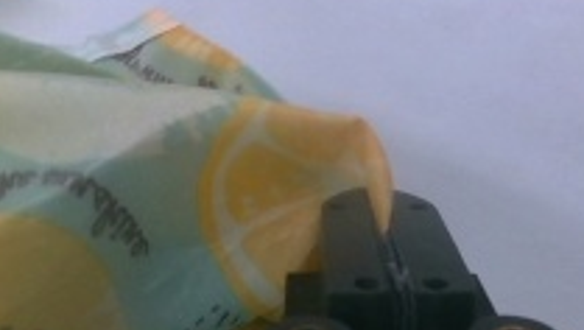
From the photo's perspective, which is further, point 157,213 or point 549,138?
point 549,138

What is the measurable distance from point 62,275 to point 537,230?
4.94 inches

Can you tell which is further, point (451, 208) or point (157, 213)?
point (451, 208)

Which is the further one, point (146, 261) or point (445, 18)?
point (445, 18)

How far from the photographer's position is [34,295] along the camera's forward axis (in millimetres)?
83

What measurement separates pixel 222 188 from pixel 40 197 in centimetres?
2.6

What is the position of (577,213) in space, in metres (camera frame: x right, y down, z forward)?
(0.078, 0.013, 0.162)

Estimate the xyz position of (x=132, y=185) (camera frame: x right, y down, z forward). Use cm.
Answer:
(-2.3, 0.3, 8.8)

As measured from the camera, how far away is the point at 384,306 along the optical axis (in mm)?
77

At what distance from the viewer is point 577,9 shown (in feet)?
0.709

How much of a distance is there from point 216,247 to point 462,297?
0.039m

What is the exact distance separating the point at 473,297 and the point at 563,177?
109 mm

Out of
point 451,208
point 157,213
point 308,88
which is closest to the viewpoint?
point 157,213

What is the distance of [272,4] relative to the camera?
0.854 feet

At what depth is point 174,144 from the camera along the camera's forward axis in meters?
0.092

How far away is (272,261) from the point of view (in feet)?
0.333

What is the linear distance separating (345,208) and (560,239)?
0.278 ft

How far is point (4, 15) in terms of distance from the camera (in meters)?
0.306

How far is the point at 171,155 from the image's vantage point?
9.1cm

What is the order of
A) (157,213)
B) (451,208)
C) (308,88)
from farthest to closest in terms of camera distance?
(308,88), (451,208), (157,213)

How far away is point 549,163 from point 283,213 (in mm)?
105

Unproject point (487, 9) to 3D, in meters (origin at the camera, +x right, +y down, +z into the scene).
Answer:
(0.073, -0.058, 0.227)

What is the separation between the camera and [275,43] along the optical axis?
24.3 centimetres
